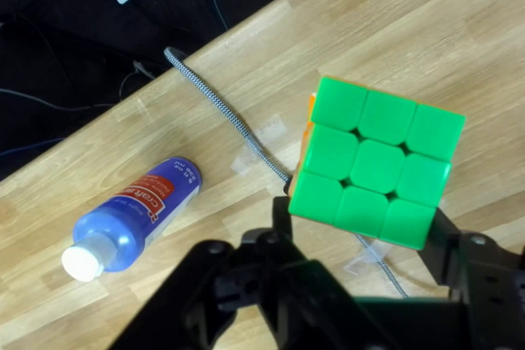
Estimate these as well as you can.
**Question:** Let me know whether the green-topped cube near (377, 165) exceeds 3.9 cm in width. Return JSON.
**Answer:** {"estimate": false}

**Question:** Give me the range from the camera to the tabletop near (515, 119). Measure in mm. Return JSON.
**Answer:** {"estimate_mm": 325}

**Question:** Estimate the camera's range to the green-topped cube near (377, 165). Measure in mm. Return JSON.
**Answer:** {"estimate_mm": 142}

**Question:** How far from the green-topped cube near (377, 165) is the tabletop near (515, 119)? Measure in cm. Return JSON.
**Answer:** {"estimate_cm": 25.4}

